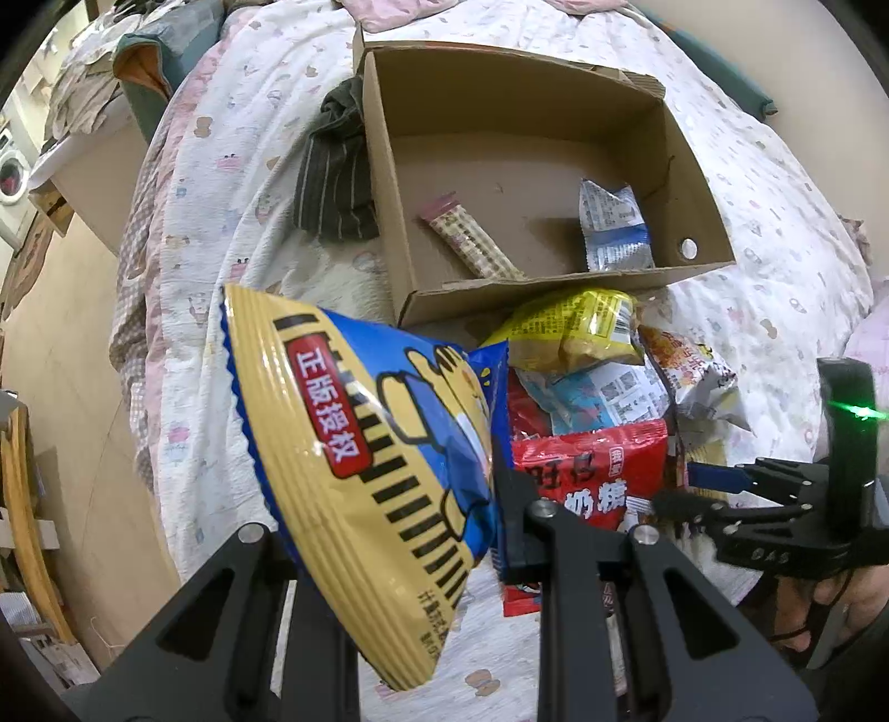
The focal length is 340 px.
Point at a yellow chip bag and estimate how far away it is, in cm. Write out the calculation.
Location: (563, 332)
Edge pixels: (557, 291), (566, 373)
Size in the image = √((566 − 557)² + (373 − 291)²) = 82 px
Physical size ≈ 4.5 cm
Distance = focal length × physical size / size in the image = 340 × 4.5 / 82 = 18.7 cm
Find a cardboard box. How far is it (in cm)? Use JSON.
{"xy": [507, 129], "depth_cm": 27.1}
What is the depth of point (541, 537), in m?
0.073
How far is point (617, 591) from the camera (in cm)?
6.1
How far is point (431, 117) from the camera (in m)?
0.238
